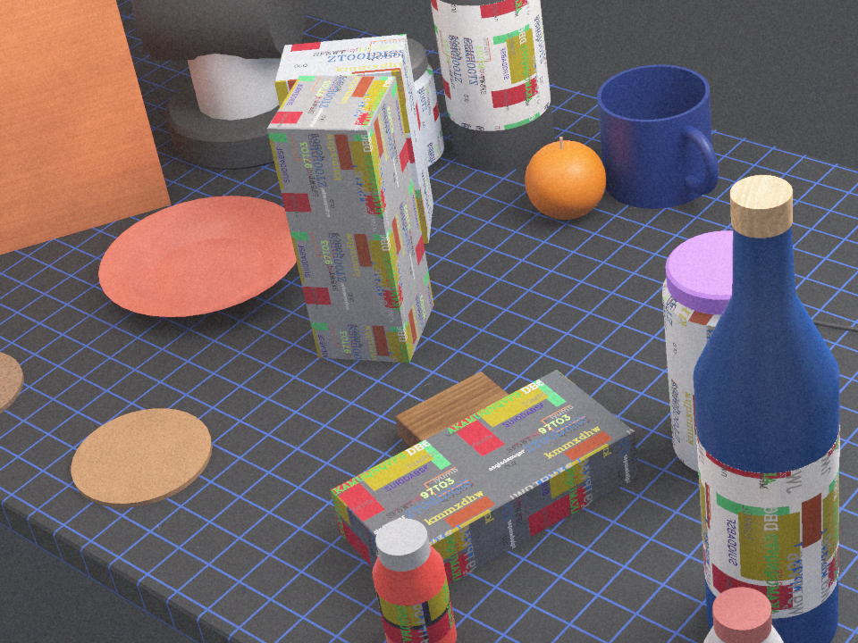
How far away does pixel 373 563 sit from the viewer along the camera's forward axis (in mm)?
1096

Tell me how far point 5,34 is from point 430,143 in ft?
1.167

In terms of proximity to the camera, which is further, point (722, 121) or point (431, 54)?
point (722, 121)

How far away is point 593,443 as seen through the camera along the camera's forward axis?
3.631ft

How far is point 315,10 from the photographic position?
359.2 centimetres

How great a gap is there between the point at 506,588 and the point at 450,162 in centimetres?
50.6

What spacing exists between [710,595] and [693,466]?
140mm

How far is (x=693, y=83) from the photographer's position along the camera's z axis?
138.8 centimetres

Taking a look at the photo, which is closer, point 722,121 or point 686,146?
point 686,146

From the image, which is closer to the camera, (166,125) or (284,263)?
(284,263)

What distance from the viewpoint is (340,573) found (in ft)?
3.617

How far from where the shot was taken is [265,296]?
4.457 feet

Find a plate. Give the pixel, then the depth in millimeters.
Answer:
(198, 256), 1408 millimeters

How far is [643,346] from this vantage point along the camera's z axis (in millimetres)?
1244

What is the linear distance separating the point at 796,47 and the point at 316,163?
2196 mm

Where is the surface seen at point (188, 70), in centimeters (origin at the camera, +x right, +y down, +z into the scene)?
(-23.3, -24.4, 167.9)

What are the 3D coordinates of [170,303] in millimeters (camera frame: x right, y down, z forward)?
(-203, -14, 1361)

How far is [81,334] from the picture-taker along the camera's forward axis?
1.351 metres
